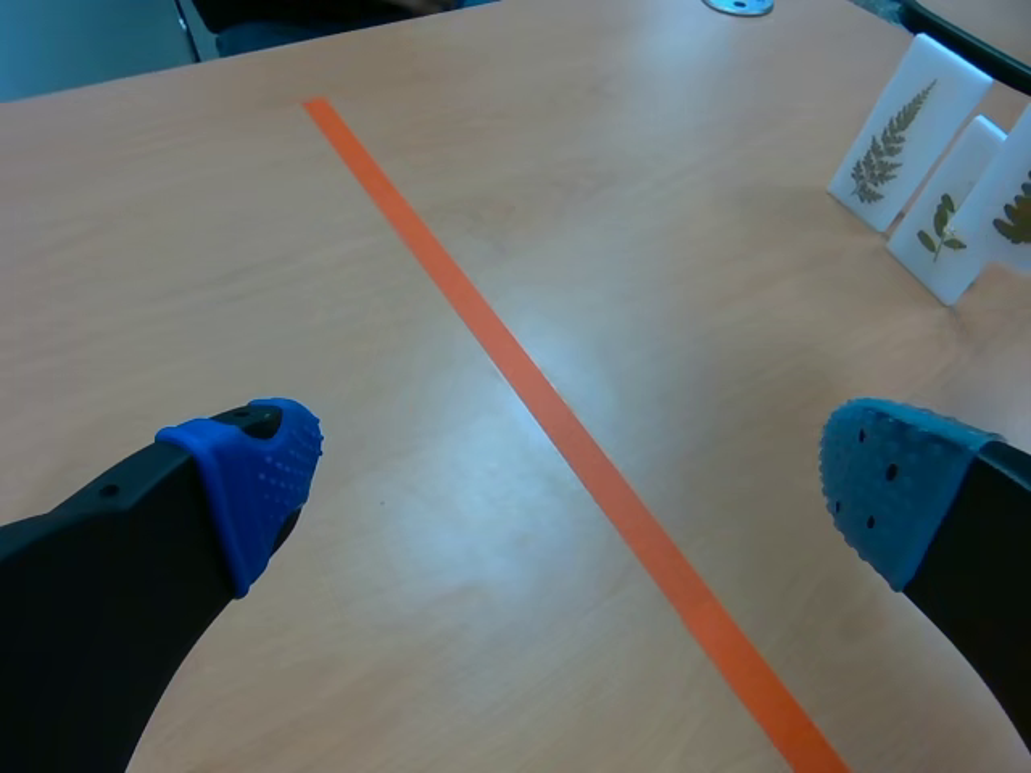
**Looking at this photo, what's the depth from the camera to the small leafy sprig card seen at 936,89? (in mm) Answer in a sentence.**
The small leafy sprig card seen at 936,89 sits about 374 mm away.

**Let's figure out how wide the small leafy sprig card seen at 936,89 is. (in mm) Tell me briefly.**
52 mm or so.

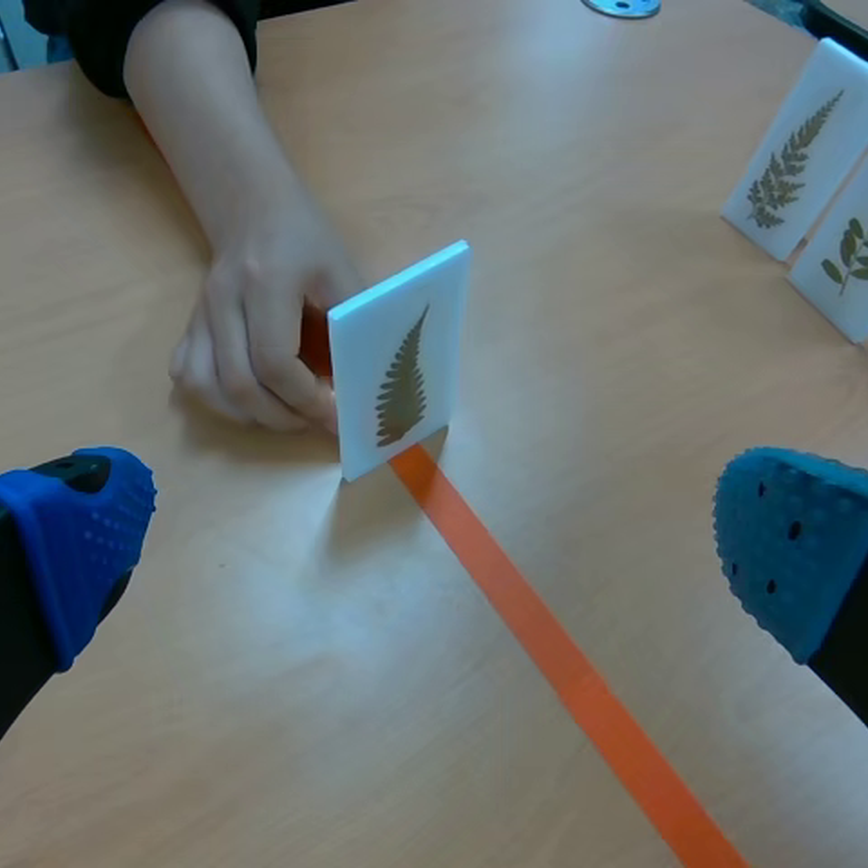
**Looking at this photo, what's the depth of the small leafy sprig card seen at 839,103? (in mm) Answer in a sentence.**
The small leafy sprig card seen at 839,103 sits about 376 mm away.

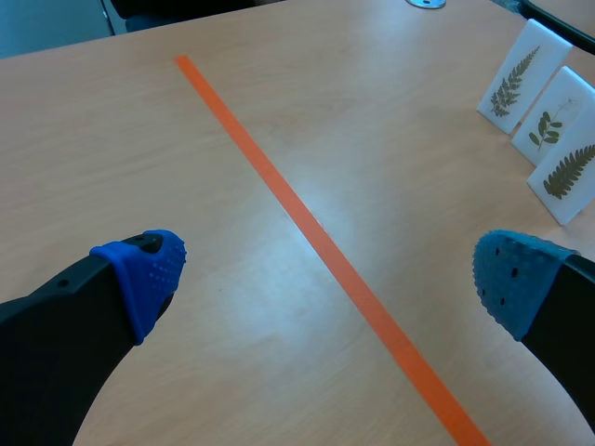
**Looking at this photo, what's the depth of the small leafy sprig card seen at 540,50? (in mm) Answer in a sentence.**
The small leafy sprig card seen at 540,50 sits about 374 mm away.

